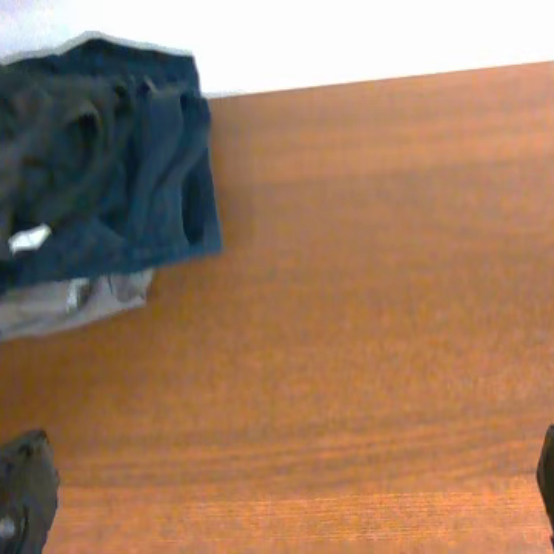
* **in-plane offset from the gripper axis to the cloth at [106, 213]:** left 14.2 centimeters, then down 4.5 centimeters
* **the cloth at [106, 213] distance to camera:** 36.3 centimeters
